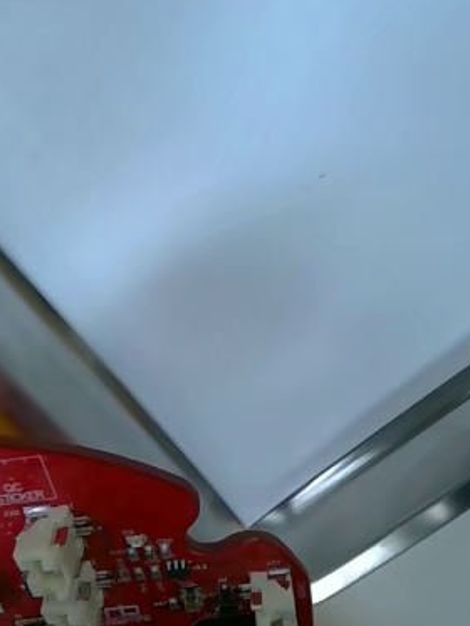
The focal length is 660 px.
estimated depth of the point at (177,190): 18.3 centimetres.
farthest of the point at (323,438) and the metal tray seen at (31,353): The point at (323,438).
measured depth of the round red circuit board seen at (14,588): 9.6 centimetres.
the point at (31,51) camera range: 16.8 centimetres.
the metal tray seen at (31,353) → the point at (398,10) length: 13.3 centimetres.
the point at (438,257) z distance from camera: 19.9 centimetres.
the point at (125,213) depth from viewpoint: 18.3 centimetres.
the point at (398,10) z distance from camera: 17.6 centimetres.
